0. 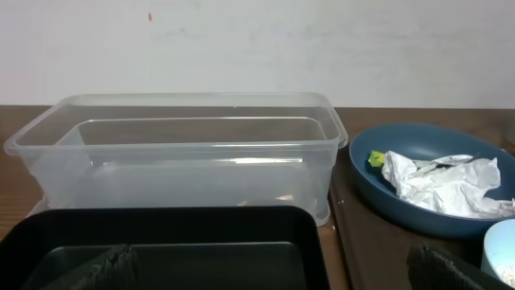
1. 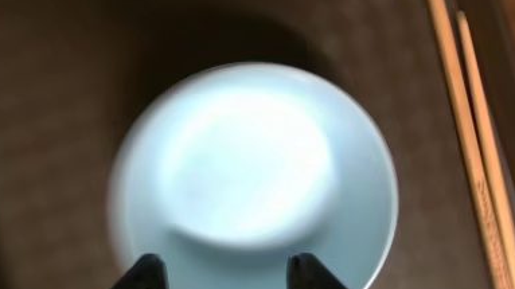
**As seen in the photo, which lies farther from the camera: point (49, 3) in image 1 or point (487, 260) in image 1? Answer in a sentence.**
Seen from the camera, of point (49, 3) in image 1 and point (487, 260) in image 1 the further one is point (487, 260) in image 1.

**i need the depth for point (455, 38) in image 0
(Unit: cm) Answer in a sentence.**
The distance between the lens and point (455, 38) in image 0 is 54.6 cm.

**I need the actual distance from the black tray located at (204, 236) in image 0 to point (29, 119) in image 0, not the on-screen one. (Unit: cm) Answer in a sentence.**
A string stretched from the black tray located at (204, 236) in image 0 to point (29, 119) in image 0 would measure 47.1 cm.

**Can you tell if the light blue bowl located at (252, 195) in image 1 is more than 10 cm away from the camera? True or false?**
true

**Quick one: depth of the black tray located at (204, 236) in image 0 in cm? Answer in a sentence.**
The z-distance from the camera to the black tray located at (204, 236) in image 0 is 30.9 cm.

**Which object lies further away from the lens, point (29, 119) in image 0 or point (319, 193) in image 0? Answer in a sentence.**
Of point (29, 119) in image 0 and point (319, 193) in image 0, the more remote from the camera is point (29, 119) in image 0.

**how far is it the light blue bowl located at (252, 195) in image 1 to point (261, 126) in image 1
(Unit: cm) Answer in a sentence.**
From the light blue bowl located at (252, 195) in image 1 to point (261, 126) in image 1 it is 3.6 cm.

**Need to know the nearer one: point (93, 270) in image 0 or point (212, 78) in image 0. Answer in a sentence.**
From the camera's viewpoint, the closer of point (93, 270) in image 0 and point (212, 78) in image 0 is point (93, 270) in image 0.

